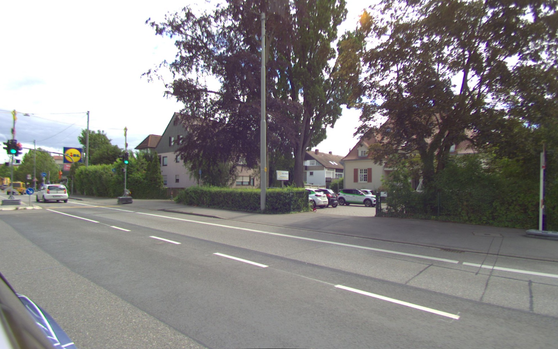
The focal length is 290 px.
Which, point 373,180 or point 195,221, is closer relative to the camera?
point 195,221

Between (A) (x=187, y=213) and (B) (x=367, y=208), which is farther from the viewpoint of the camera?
(B) (x=367, y=208)

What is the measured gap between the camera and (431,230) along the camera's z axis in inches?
396

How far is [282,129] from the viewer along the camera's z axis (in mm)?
22874

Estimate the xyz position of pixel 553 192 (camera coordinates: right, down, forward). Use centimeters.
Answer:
(935, 63, 973)

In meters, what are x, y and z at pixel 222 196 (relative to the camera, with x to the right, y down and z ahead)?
(-3.05, 1.33, 17.09)

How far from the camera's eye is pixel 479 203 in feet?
37.3

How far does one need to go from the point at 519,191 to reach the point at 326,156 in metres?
69.3

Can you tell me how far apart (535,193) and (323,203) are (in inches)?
488

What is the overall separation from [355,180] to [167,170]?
2687cm

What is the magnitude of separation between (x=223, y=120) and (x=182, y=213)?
36.2 ft

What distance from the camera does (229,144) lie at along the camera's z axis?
23.1 meters

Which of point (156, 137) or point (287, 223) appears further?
point (156, 137)

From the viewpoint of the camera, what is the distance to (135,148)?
48248 mm

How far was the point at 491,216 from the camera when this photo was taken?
10.8 meters

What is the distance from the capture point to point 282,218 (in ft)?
44.7

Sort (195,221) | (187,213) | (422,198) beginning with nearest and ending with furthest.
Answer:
(422,198)
(195,221)
(187,213)

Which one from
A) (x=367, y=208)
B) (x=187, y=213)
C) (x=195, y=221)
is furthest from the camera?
(x=367, y=208)

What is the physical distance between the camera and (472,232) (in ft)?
31.3

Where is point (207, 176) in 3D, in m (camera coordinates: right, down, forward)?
(-6.41, 0.25, 27.70)

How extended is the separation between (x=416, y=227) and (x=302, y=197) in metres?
6.49

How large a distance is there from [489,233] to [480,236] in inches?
28.8

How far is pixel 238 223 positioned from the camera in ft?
42.0
